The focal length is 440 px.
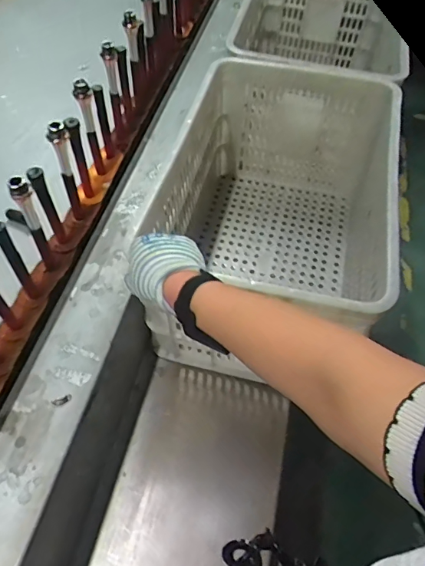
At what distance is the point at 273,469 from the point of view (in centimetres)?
74.8

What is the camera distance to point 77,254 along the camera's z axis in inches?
28.30

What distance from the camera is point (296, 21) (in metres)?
1.602

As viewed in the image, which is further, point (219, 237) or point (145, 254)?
point (219, 237)

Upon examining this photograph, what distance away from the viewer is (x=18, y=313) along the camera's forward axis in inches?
24.54

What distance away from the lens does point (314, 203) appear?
1.226 metres

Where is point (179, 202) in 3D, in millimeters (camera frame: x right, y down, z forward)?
(-62, -150, 821)

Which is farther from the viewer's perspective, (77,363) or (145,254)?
(77,363)

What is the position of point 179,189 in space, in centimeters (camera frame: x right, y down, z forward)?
(-6.1, -17.0, 80.0)

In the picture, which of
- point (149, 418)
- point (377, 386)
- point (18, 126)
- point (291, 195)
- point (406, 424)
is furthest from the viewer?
point (291, 195)

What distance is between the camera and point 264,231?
108.6 cm

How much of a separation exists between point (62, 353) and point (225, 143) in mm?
750

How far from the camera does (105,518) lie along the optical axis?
672 millimetres

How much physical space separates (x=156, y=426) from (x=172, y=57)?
0.893 metres

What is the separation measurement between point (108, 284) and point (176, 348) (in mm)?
193

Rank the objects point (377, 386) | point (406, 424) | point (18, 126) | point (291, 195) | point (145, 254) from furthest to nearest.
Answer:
point (291, 195) → point (18, 126) → point (145, 254) → point (377, 386) → point (406, 424)

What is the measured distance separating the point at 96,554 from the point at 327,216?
93.3 centimetres

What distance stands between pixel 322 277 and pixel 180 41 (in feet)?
2.441

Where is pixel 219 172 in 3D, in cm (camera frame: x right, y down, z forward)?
(1.8, -30.1, 119.8)

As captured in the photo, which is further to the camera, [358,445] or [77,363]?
[77,363]

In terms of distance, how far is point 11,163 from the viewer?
2.789 feet

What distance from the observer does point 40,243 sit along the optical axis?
0.631m

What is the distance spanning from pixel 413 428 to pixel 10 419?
0.490m
